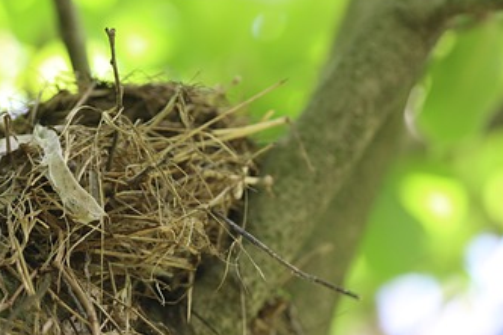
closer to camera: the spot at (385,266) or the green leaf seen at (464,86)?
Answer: the green leaf seen at (464,86)
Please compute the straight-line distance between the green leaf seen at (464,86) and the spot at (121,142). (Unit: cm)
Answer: 26.5 centimeters
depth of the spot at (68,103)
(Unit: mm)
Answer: 619 millimeters
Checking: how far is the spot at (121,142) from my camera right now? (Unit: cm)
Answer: 56.8 centimeters
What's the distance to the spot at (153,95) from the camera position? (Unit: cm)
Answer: 63.0 centimeters
